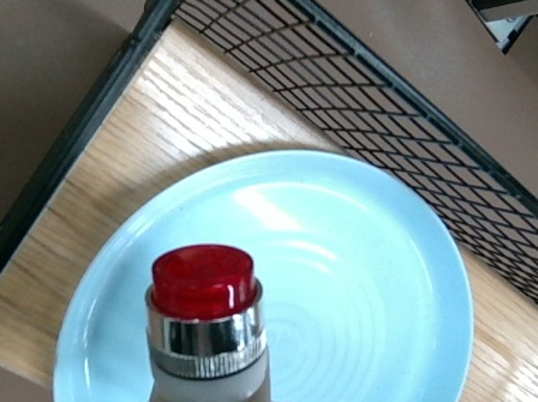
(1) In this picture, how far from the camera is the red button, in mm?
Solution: 116 mm.
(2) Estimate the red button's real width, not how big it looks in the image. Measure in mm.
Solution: 24 mm.
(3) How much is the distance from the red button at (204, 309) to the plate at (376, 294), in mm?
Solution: 156 mm.
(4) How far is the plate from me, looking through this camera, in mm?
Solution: 256 mm.
